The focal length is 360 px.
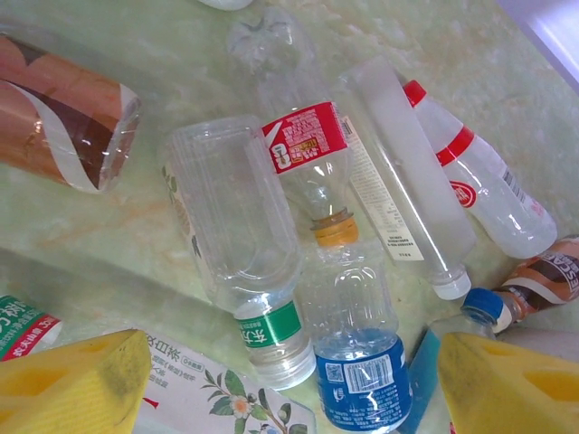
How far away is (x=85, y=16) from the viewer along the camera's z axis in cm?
21.9

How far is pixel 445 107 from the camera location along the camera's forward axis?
37.3 centimetres

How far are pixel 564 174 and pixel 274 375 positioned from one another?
0.486 m

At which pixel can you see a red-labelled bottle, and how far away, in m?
[306,149], 0.219 m

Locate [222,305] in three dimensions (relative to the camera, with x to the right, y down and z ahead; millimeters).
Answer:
(-40, 52, 208)

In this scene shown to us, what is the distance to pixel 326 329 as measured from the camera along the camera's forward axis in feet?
0.751

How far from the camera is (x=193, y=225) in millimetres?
195

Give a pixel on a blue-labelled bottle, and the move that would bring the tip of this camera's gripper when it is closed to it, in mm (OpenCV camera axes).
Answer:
[358, 353], offset (43, 57, 128)

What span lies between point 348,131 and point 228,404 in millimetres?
191

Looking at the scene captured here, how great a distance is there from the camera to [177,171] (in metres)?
0.192

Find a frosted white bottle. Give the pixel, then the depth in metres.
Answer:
(407, 180), 0.263 metres

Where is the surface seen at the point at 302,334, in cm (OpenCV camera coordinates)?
(0.8, 7.2, 21.9)

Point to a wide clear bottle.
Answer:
(240, 235)

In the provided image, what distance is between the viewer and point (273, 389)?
0.213 meters

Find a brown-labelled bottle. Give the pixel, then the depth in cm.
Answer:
(63,113), 15.4 cm

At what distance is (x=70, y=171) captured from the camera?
0.163m

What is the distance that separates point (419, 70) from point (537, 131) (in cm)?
21.5

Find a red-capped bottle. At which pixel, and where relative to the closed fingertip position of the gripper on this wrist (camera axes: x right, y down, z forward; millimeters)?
[480, 190], offset (173, -54, 226)

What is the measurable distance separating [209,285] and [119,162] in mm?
83

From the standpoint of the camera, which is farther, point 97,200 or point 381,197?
point 381,197

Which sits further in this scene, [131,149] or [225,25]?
[225,25]

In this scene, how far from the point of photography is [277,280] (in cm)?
20.4

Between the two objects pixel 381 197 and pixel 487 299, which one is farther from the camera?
pixel 487 299
